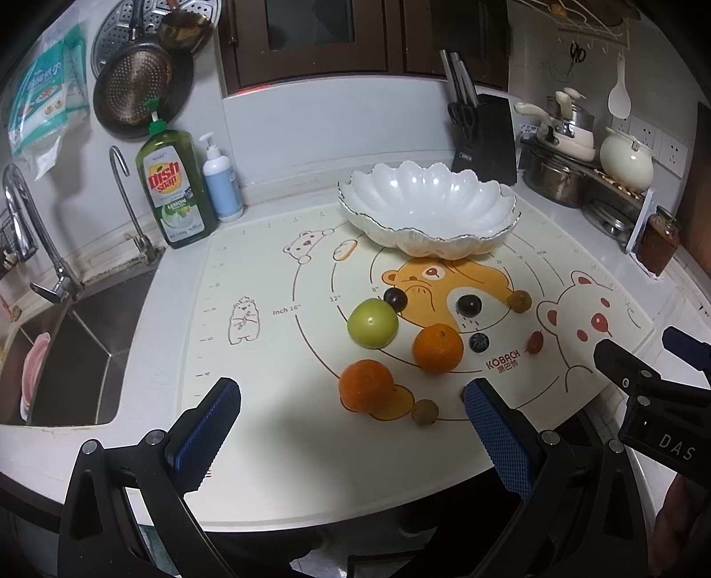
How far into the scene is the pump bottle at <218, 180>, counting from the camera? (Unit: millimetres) 429 mm
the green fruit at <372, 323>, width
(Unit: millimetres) 46 mm
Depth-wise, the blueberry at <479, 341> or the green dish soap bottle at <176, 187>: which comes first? the blueberry
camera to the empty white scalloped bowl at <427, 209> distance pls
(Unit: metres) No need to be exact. 0.46 m
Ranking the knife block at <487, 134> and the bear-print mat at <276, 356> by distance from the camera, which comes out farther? the knife block
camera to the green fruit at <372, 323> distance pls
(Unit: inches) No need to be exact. 10 in
